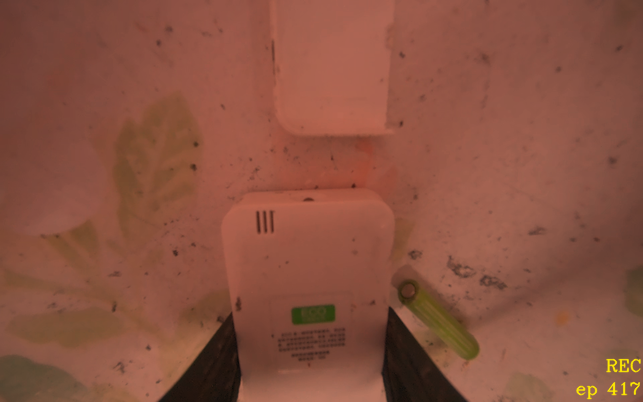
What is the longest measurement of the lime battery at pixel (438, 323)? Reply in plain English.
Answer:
Tip to tip, the lime battery at pixel (438, 323) measures about 1.8 inches.
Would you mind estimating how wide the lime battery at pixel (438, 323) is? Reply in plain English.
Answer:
The lime battery at pixel (438, 323) has a width of 0.4 inches.
